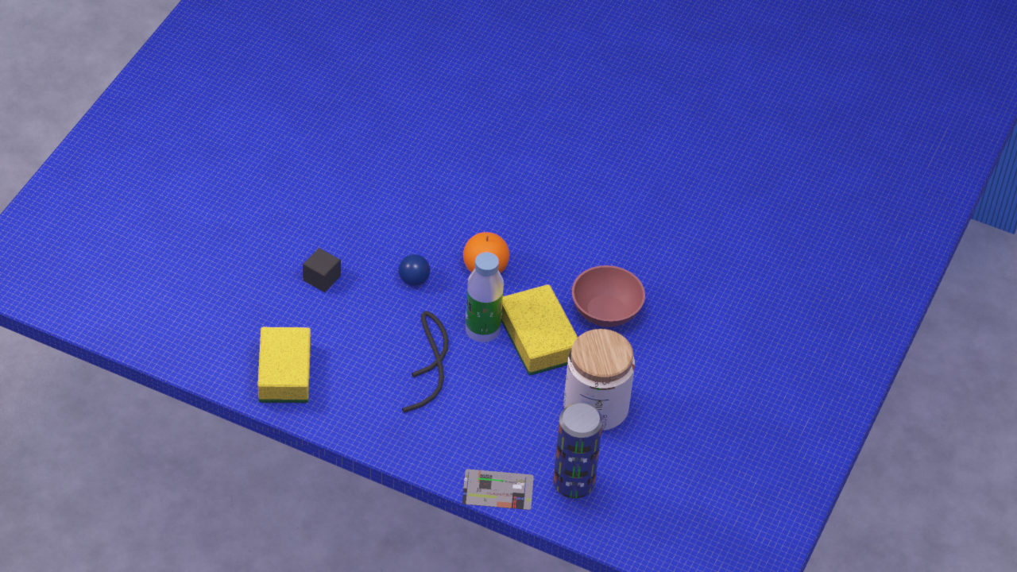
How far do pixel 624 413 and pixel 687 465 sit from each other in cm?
10.4

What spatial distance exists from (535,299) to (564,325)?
56mm

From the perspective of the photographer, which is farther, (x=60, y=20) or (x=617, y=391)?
(x=60, y=20)

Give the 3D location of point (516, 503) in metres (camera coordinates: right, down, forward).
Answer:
(0.010, 0.270, 3.036)

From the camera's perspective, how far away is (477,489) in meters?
3.046

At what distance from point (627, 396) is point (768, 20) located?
2.633 feet

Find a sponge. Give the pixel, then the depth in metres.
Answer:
(284, 365), 3.117 metres

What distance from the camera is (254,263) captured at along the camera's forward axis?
327.4cm

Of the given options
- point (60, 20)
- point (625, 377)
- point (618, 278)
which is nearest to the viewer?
point (625, 377)

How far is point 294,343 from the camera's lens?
3.141 meters

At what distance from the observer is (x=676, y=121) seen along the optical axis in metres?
3.488

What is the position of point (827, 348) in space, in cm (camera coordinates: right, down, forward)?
(42.2, 8.2, 322.5)

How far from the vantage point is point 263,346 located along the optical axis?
3135 millimetres

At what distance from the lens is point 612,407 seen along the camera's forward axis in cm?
307.8

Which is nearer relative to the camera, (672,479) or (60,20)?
(672,479)

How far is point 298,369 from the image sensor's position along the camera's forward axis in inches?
122.59

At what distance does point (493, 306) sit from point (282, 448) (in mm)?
811

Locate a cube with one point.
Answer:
[322, 270]

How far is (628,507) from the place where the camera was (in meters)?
3.041
